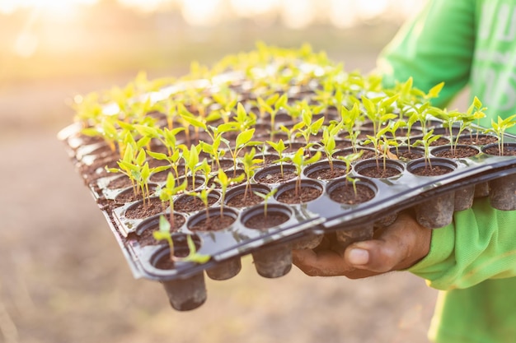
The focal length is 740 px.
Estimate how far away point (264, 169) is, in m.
0.733
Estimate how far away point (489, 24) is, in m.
0.882
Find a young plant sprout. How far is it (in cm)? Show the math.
Pixel: (136, 171)
Edges: (125, 149), (149, 196)
Span in pixels = sqrt((149 - 125)**2 + (196 - 149)**2) = 53 px
True span ~ 5.0 cm
Distance from the camera = focal length * true span / span in pixels = 740 * 5.0 / 53 = 69.8 cm
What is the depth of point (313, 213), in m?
0.632
